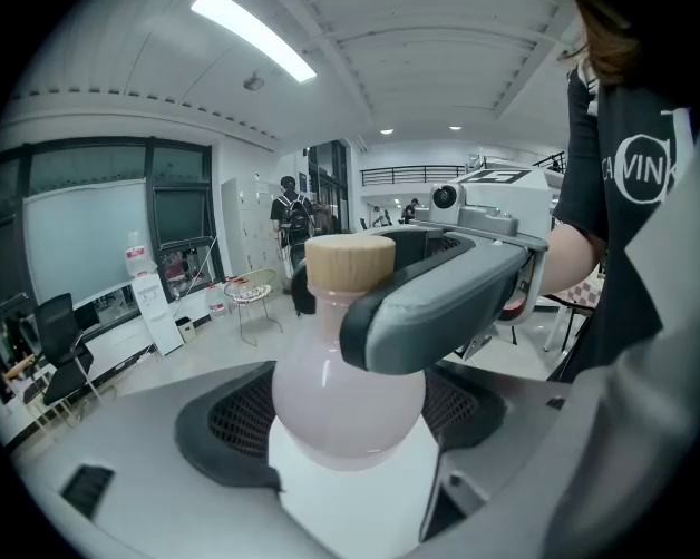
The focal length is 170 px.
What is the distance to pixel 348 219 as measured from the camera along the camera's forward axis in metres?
6.897

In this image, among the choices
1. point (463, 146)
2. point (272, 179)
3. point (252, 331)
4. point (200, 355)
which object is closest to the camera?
point (200, 355)

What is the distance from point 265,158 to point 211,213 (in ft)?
4.704

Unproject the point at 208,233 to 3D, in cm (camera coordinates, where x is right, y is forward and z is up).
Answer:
(-212.4, 204.6, 70.3)

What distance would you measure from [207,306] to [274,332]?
105.6 centimetres

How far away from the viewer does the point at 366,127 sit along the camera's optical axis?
81.57 inches

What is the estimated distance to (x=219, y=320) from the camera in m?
1.866

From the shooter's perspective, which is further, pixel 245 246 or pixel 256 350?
pixel 245 246

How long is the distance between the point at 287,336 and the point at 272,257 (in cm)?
136.7

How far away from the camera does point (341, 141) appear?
559.1 cm

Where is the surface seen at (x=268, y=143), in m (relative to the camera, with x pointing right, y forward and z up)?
(-1.479, 2.369, 2.486)

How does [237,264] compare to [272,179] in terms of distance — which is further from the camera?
[272,179]

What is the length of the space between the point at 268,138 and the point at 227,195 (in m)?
1.511

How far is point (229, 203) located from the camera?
6.058 feet

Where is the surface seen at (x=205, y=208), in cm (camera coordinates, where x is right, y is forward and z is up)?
(-215.0, 193.6, 106.3)

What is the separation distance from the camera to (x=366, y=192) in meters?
7.210

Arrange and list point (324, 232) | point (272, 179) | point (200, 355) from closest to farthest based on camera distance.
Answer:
point (200, 355) → point (272, 179) → point (324, 232)

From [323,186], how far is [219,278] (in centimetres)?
427.1

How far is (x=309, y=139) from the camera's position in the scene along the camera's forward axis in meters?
2.395

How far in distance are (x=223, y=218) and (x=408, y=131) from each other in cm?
730.3

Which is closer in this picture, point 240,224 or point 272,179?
point 240,224

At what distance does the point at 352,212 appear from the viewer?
22.035 feet

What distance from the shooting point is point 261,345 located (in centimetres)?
146.2
